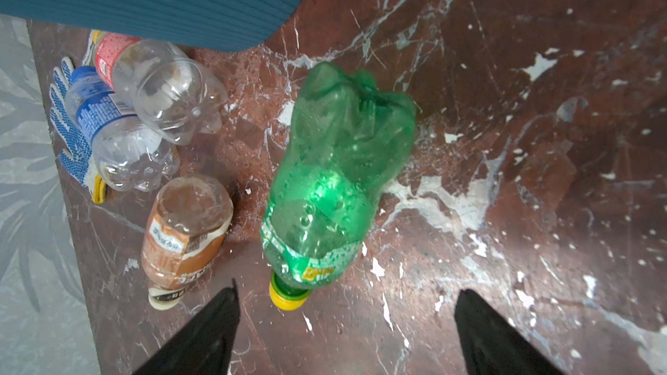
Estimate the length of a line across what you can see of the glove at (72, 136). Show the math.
True size: about 19.7 cm
Edge pixels: (53, 68), (86, 187)
Size in pixels = sqrt((86 - 53)^2 + (187 - 68)^2) = 123 px
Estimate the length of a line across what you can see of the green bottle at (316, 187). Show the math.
True size: about 5.5 cm
Edge pixels: (275, 176), (377, 205)
Size in pixels = sqrt((377 - 275)^2 + (205 - 176)^2) = 106 px
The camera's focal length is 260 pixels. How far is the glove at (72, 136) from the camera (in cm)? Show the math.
Distance = focal length * true size / size in pixels = 260 * 19.7 / 123 = 41.6 cm
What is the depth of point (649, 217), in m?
0.110
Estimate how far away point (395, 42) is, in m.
0.155
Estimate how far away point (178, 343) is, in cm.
6.8
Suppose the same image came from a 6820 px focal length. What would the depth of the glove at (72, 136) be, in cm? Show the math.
Distance = focal length * true size / size in pixels = 6820 * 19.7 / 123 = 1092.3 cm
